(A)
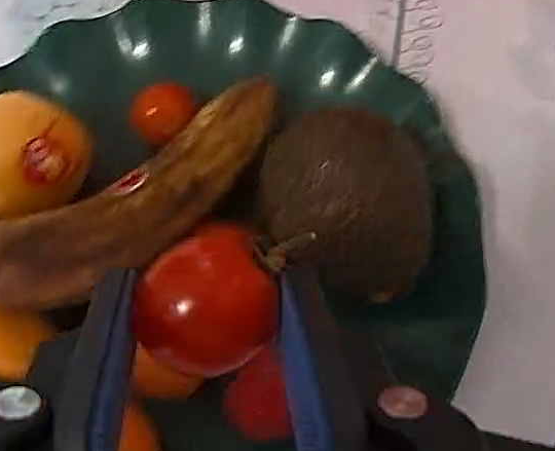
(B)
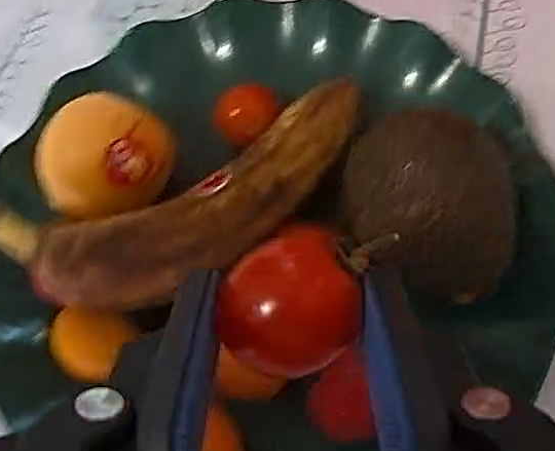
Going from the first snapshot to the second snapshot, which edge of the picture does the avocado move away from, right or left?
left
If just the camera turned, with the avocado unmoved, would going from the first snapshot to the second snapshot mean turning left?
yes
